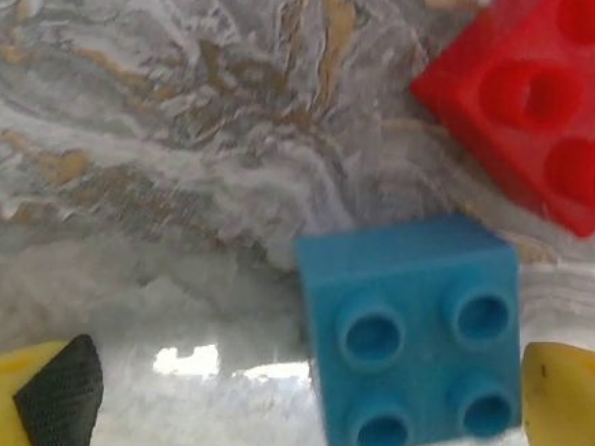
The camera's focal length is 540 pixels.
The light blue lego @ column 413, row 303 is approximately 3.0 centimeters in width.
In camera coordinates, the light blue lego @ column 413, row 303 has a depth of 7.8 centimeters.
Going straight from the light blue lego @ column 413, row 303 to the red lego @ column 583, row 80 covers 3.9 centimeters.
